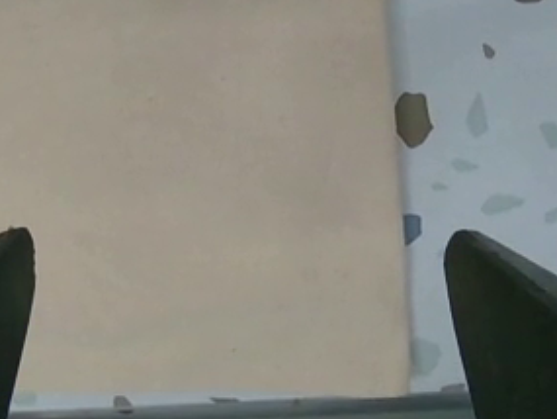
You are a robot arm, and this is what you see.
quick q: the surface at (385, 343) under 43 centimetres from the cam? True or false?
true

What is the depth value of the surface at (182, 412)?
Somewhere near 34.9 centimetres.

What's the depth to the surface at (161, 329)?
I'd estimate 31.2 centimetres.

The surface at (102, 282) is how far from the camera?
Estimated at 29.9 centimetres.

